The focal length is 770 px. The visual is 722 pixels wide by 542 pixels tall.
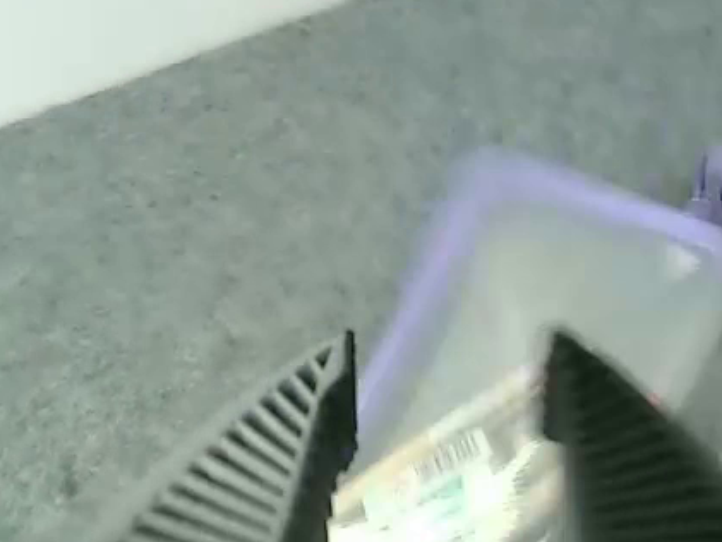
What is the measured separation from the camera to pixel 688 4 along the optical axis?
51.4 centimetres

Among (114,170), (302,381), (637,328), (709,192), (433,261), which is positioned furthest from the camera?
(114,170)

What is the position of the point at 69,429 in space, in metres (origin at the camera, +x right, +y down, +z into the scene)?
(-0.137, 0.075, 0.384)

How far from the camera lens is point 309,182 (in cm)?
45.6

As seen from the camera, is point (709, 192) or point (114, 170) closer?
point (709, 192)

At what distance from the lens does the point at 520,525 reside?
0.34m

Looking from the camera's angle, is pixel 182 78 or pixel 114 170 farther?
pixel 182 78

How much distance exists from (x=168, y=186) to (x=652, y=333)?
0.931ft

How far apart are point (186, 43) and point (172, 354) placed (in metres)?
0.23

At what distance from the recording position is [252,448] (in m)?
0.10

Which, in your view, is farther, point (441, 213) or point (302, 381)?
point (441, 213)

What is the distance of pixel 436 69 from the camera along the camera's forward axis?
0.50 metres

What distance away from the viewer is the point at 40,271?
43.7 cm

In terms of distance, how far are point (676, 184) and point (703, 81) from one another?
90mm

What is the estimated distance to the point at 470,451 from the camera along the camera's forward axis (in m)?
0.36

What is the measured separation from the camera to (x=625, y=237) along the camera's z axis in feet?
1.36

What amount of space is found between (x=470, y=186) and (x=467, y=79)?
0.294ft

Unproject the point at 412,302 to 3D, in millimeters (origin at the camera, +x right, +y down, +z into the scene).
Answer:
(27, 17, 405)

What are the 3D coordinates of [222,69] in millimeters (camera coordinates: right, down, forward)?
(-92, -134, 518)

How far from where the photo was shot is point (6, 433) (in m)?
0.39

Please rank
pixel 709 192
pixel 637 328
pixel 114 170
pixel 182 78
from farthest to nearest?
1. pixel 182 78
2. pixel 114 170
3. pixel 637 328
4. pixel 709 192

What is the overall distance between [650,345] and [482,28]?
25.4 centimetres

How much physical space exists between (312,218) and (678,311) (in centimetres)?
20.3
